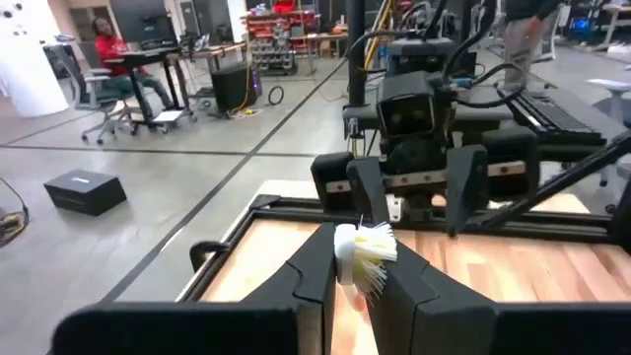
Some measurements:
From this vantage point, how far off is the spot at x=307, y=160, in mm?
~3023 mm

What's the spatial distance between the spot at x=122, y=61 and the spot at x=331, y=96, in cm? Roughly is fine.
~280 cm

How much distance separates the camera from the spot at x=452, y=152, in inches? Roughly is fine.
~10 in

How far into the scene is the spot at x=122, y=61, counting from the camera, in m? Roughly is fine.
~3.60 m

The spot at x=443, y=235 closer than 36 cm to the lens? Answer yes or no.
no

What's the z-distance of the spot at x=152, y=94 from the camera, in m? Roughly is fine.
~4.57 m

